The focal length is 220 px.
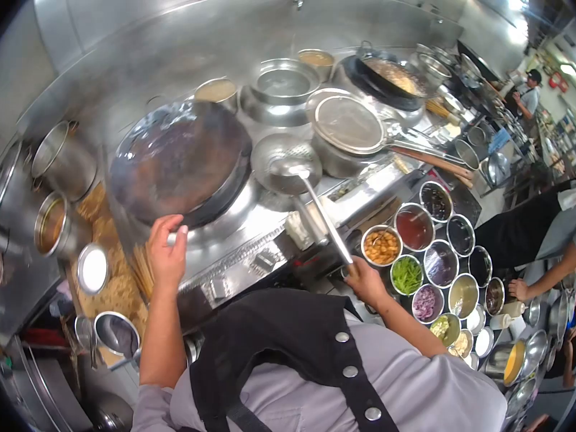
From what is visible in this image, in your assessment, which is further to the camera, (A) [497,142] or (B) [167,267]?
(A) [497,142]

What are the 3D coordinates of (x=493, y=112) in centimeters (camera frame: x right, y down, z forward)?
(160.1, -80.3, 101.6)

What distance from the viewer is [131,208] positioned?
0.523 m

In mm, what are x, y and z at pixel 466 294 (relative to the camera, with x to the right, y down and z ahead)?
(644, 290, 573)

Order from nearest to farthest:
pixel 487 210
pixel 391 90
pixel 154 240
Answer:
1. pixel 154 240
2. pixel 391 90
3. pixel 487 210

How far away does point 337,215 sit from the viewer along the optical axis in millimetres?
658

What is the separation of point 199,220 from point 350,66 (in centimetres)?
98.6

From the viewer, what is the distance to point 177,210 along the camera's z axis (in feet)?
1.757

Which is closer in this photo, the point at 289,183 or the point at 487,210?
the point at 289,183

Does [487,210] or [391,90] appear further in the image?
[487,210]

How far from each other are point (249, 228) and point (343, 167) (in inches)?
17.01

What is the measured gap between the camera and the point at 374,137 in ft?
2.257

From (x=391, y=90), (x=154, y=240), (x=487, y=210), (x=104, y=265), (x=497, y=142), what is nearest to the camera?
(x=154, y=240)

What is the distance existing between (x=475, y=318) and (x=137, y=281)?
1.221m

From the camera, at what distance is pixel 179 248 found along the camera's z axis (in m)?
0.350

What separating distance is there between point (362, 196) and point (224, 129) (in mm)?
497

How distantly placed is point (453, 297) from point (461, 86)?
156.2cm

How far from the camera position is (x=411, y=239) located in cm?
68.3

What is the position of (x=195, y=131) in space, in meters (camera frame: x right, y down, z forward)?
(-0.311, -0.282, 0.659)

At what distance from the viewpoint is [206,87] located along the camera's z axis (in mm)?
805

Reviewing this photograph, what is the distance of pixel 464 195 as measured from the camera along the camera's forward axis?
1705 mm

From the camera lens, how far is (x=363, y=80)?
87.7 cm

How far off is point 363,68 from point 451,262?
0.969 metres
